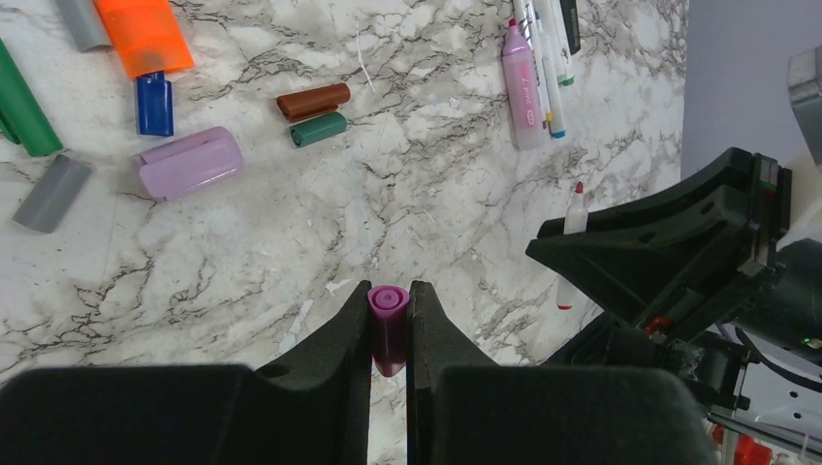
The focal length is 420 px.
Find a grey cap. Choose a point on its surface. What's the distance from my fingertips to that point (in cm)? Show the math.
Where the fingertips would meet: pixel (394, 290), depth ≈ 14.9 cm
Grey cap: pixel (41, 212), depth ≈ 16.0 cm
Ahead = object depth − fingertip depth = 16.0 − 14.9 = 1.1 cm
Right of the fingertips ≈ -13.7 cm
Down from the fingertips ≈ -2.8 cm
Total distance = √(ahead² + right² + down²) = √(1.1² + (-13.7)² + (-2.8)²) = 14.0 cm
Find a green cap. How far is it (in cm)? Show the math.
Pixel: (315, 130)
Edge pixels: (291, 138), (346, 119)
Size in the image = √((346 − 291)² + (138 − 119)²) = 58 px
Actual size ≈ 3.2 cm
Distance from the camera = focal length × actual size / size in the image = 420 × 3.2 / 58 = 23.2 cm
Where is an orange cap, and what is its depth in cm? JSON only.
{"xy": [127, 28], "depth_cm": 16.7}
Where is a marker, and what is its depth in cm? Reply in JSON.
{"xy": [575, 220], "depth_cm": 26.6}
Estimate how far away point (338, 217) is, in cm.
25.8
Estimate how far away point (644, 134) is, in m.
0.540
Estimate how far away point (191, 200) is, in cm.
20.2
